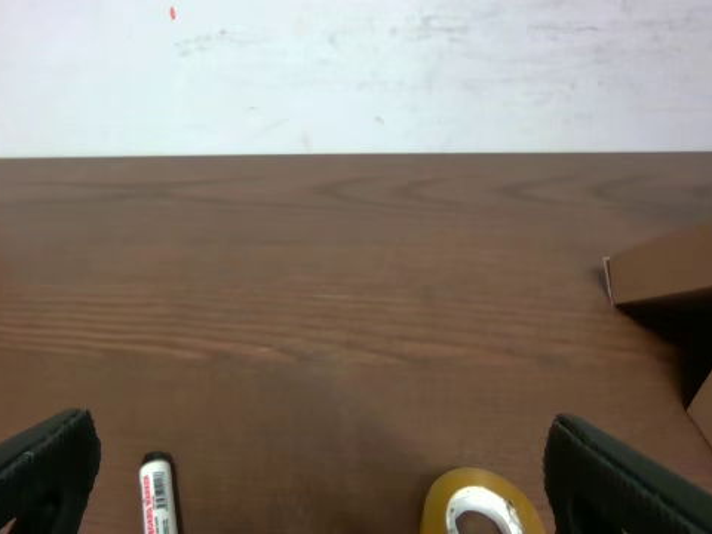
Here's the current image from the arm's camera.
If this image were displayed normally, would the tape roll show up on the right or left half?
right

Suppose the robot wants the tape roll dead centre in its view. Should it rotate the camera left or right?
right

